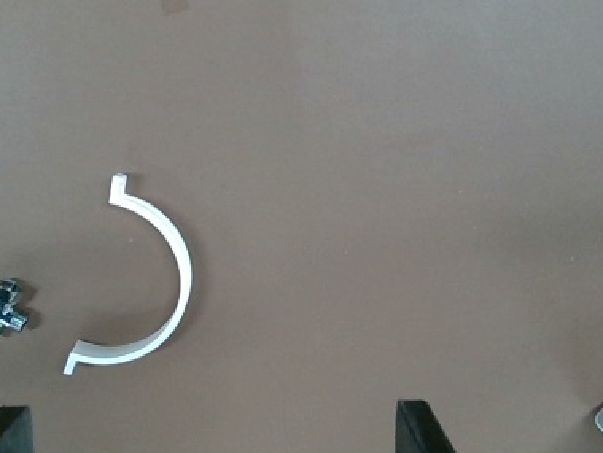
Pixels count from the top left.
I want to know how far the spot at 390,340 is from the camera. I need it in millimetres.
600 mm
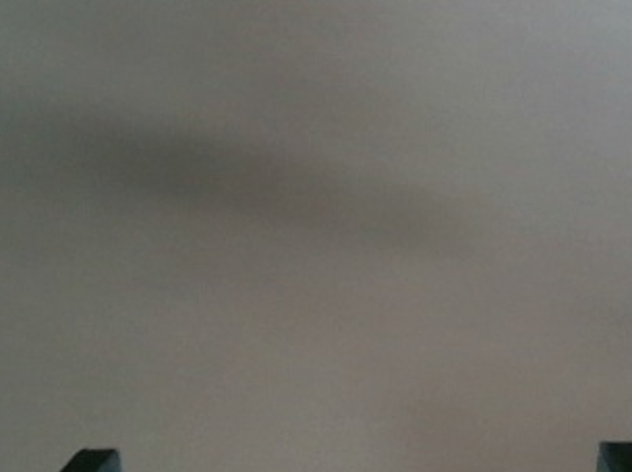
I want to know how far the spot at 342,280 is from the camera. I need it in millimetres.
388 mm
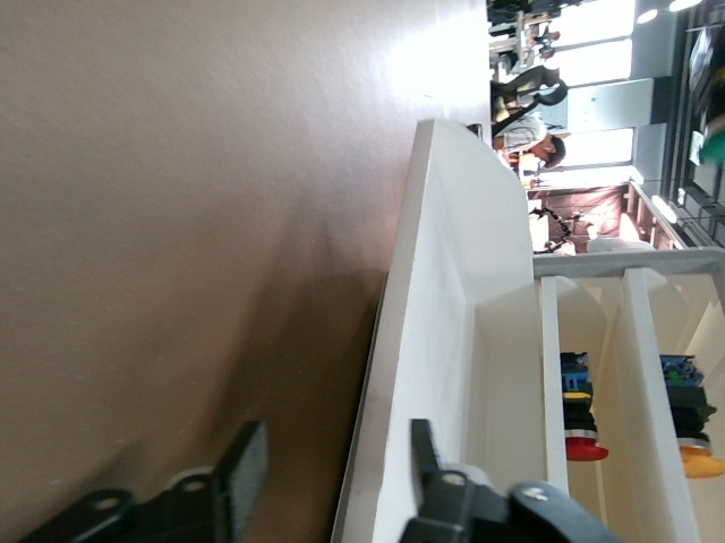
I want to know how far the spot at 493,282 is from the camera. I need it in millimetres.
380 mm
